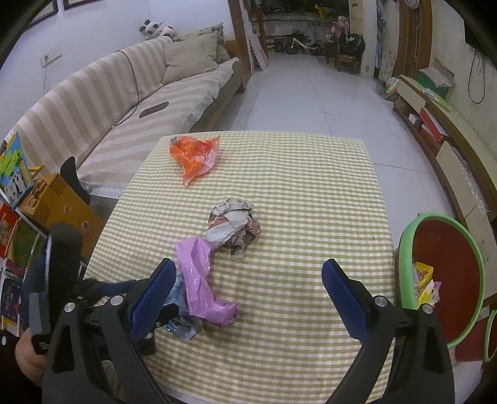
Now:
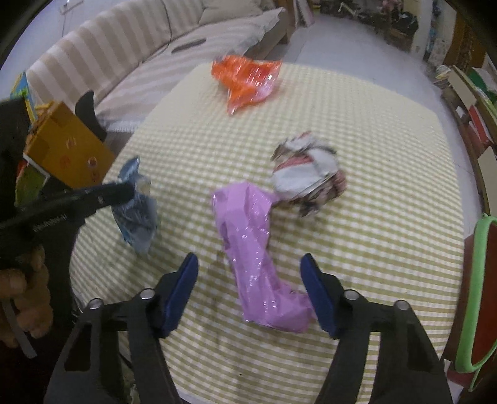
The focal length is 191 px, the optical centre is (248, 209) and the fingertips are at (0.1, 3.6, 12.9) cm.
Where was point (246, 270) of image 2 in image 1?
[193, 288]
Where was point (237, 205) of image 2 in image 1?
[188, 252]
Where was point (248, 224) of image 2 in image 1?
[193, 263]
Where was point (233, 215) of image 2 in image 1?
[185, 258]
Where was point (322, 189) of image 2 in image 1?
[238, 236]
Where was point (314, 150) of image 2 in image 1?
[229, 213]
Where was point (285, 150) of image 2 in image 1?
[214, 215]
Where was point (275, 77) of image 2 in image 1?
[215, 151]
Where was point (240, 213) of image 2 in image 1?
[189, 257]
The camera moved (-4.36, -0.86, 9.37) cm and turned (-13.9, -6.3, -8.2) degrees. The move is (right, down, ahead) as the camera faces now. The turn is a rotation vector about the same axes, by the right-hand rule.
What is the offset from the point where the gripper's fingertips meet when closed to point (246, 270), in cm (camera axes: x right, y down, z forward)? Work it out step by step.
Match in image 1: (193, 288)
Lens distortion: too large to triangulate
Estimated depth ~ 11.2 cm
Right of the camera = (x - centre x) * depth / focal length = (246 - 248) * 11.2 / 191 = -0.1 cm
Down from the camera = (y - centre y) * depth / focal length = (270 - 209) * 11.2 / 191 = 3.6 cm
Offset = (right, down, depth) - fingertips = (-0.1, 3.6, 11.2) - (0.1, 3.6, 12.9) = (-0.2, 0.0, -1.7) cm
Is that point where the fingertips would close? yes
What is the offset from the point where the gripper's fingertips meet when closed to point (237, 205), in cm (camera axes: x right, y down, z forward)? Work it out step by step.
Match in image 1: (188, 252)
Lens distortion: too large to triangulate
Estimated depth ~ 13.8 cm
Right of the camera = (x - centre x) * depth / focal length = (237 - 248) * 13.8 / 191 = -0.8 cm
Down from the camera = (y - centre y) * depth / focal length = (205 - 209) * 13.8 / 191 = -0.3 cm
Offset = (right, down, depth) - fingertips = (-0.8, -0.3, 13.8) - (0.1, 3.6, 12.9) = (-0.9, -3.9, 0.9) cm
Is that point where the fingertips would close? no
